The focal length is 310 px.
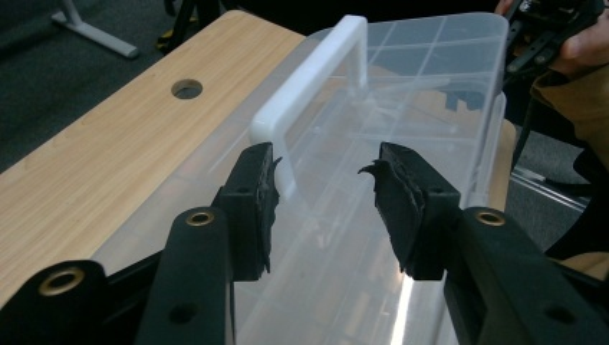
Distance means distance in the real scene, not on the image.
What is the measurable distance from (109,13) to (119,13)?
0.049 meters

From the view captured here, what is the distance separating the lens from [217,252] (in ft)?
0.205

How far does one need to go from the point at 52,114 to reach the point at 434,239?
1606 millimetres

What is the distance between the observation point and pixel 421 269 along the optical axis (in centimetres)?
8.4

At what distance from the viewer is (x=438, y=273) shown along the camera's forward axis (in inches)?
3.35

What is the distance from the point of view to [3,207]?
36.5 centimetres

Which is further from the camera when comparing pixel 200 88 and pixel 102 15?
pixel 102 15

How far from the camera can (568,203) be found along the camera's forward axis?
49.51 inches

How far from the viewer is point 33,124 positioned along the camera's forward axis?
1.222 m

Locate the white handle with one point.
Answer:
(305, 89)

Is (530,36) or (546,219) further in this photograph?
(546,219)

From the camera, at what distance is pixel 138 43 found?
155.4 centimetres

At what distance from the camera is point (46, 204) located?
0.373 meters

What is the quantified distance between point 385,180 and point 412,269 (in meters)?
0.030

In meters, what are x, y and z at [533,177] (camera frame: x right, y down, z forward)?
(0.945, 0.020, 1.276)

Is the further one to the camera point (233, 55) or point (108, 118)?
point (233, 55)

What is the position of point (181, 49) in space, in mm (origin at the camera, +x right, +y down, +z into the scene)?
(-223, -223, 563)

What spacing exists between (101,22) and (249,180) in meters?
2.002
